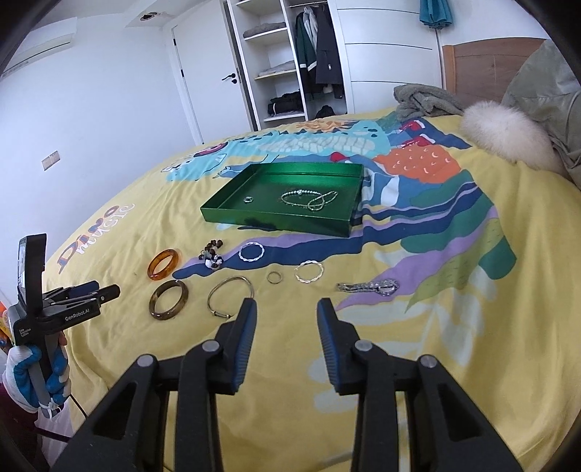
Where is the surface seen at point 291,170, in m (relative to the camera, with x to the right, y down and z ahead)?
(0.010, -0.184, 0.536)

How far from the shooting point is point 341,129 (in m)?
0.82

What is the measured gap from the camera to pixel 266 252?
0.34 metres

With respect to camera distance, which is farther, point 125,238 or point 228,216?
point 125,238

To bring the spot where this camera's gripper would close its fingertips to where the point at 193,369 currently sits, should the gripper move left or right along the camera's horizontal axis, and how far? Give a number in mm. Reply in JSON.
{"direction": "left", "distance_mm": 33}

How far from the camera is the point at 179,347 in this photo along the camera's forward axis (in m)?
0.24

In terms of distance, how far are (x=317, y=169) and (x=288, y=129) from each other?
2.032 feet

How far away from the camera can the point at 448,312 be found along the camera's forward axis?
188 mm

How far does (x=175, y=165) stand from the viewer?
3.106 ft

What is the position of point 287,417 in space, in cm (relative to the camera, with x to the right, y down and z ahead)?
(0.0, 16.1, 16.1)

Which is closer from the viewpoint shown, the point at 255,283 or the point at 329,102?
the point at 255,283

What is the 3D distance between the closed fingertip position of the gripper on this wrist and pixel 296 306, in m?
0.13

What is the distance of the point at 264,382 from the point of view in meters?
0.19

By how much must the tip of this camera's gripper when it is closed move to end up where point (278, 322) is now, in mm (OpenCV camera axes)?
(-12, 52, 113)

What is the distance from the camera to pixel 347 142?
0.66m

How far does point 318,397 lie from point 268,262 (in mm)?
203

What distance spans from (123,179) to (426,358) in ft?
7.36

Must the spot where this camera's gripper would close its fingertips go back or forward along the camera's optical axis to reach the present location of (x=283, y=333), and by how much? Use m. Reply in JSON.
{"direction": "forward", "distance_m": 0.099}

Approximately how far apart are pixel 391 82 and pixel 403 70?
14.0 cm

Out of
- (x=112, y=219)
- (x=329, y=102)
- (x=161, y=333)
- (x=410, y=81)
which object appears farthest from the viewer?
(x=329, y=102)

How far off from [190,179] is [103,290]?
1.840 feet

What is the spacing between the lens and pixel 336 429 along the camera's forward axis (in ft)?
0.47

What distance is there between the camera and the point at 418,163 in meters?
0.42

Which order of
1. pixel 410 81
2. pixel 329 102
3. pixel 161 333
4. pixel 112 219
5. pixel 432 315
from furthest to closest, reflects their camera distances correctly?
pixel 329 102 → pixel 410 81 → pixel 112 219 → pixel 161 333 → pixel 432 315

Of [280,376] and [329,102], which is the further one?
[329,102]

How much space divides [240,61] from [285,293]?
2208mm

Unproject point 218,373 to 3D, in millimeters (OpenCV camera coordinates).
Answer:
(-24, 45, 66)
